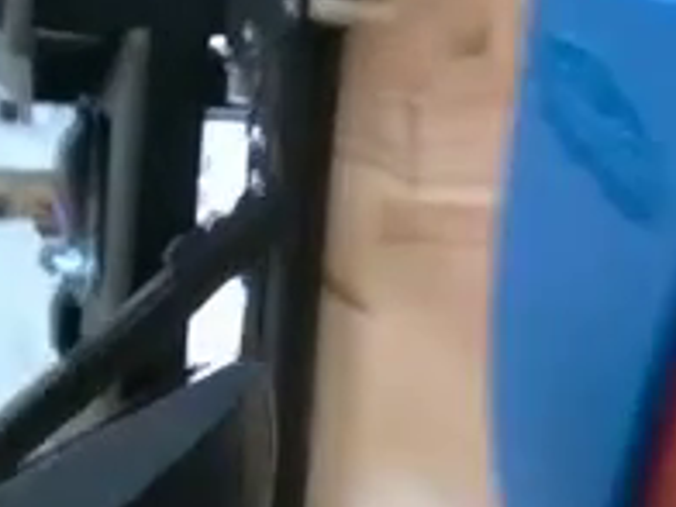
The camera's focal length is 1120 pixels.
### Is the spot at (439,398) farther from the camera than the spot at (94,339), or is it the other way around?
The spot at (94,339).

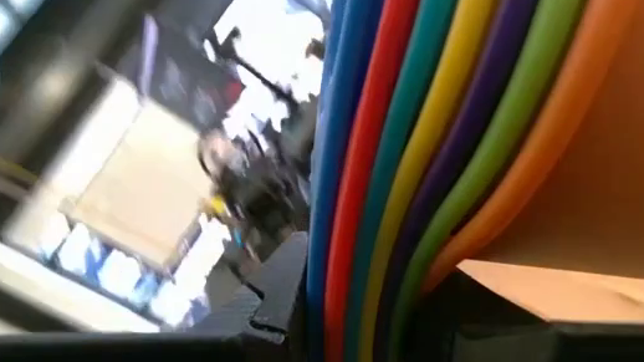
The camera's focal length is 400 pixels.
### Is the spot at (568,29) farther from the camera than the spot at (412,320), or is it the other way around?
The spot at (412,320).

